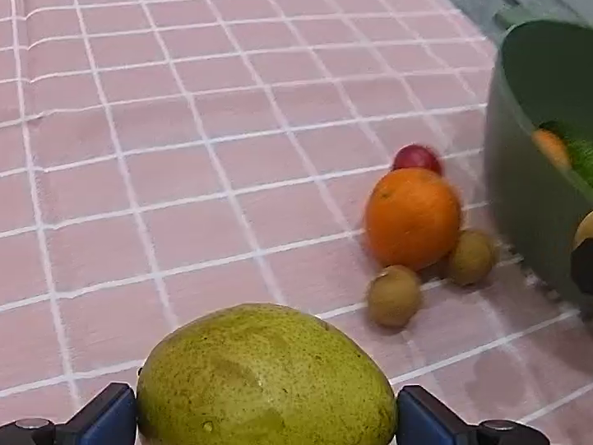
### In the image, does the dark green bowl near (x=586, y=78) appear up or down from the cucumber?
Up

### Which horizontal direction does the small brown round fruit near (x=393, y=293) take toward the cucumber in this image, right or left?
Right

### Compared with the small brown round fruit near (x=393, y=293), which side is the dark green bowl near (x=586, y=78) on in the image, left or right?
Right

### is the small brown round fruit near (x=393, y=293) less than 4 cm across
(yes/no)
Yes

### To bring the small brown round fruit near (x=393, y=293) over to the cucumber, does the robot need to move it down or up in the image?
Up

